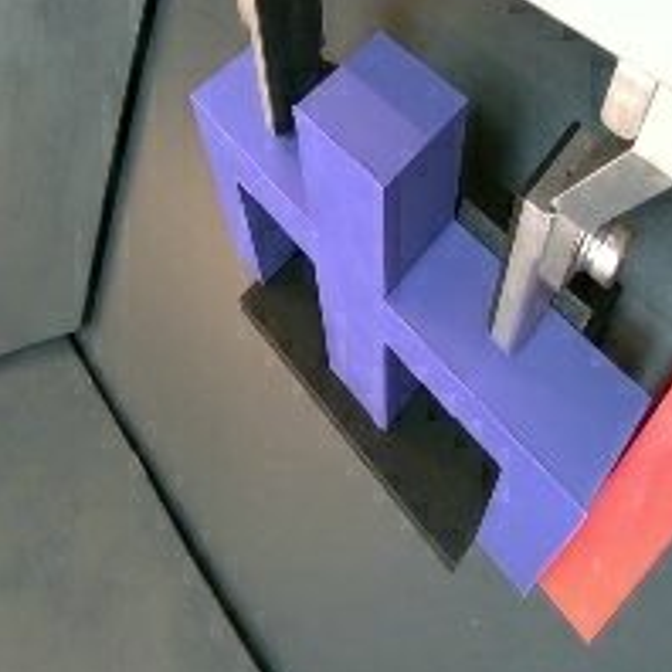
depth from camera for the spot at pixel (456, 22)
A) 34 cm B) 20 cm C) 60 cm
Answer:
B)
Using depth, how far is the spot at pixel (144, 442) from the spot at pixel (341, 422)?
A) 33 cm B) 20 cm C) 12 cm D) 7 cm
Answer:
B)
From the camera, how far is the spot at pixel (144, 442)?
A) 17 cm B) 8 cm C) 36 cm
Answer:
C)
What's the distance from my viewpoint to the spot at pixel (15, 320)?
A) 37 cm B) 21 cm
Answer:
A)
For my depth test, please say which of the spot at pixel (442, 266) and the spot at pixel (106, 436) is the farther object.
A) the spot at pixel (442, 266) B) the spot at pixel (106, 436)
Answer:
B)
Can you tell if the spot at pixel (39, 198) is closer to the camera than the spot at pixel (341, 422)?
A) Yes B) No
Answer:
B)
